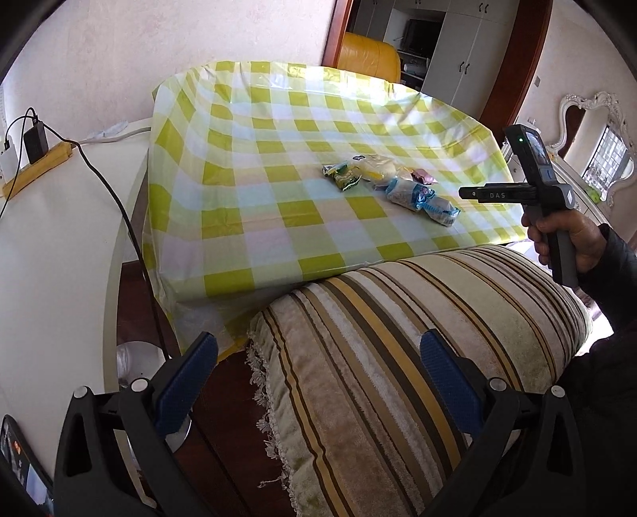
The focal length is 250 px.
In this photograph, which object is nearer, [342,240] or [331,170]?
[342,240]

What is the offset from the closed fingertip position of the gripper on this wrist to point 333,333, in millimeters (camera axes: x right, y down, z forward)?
(12, 24, 74)

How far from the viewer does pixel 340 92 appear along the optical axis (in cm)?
61.8

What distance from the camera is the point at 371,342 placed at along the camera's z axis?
0.606 ft

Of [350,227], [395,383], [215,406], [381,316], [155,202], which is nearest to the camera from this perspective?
[395,383]

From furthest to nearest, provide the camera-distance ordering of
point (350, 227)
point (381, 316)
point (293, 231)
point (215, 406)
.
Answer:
point (215, 406)
point (350, 227)
point (293, 231)
point (381, 316)

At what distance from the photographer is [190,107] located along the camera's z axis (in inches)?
12.84

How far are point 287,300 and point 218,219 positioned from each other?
0.144 m

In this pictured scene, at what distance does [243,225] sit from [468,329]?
28.6 cm

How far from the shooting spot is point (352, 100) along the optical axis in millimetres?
637

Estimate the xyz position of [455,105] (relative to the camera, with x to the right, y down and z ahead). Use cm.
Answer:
(126.6, -148.6, 166.3)

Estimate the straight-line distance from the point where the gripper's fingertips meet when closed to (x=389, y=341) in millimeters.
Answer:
80

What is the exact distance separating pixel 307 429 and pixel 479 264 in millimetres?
263

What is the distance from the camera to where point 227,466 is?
2.074ft

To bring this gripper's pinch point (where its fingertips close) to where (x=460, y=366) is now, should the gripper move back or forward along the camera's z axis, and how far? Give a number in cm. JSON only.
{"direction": "back", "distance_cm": 5.5}

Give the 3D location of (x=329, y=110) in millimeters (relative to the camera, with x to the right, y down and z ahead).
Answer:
(27, -438, 597)

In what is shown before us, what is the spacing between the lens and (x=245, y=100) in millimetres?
506

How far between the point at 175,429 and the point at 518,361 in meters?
0.236

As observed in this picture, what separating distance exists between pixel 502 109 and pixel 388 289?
1.967m

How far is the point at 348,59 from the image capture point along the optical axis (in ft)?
3.728

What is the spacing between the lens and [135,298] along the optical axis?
93.0 cm

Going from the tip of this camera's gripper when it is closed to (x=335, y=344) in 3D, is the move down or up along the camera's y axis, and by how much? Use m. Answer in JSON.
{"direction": "down", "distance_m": 0.031}

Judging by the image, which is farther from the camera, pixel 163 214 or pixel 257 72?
pixel 257 72

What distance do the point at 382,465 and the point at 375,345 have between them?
0.094 m

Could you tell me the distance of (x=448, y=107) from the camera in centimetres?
64.0

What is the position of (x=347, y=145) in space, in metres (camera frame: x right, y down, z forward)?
(0.067, -0.283, 0.533)

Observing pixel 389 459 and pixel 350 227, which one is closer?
pixel 389 459
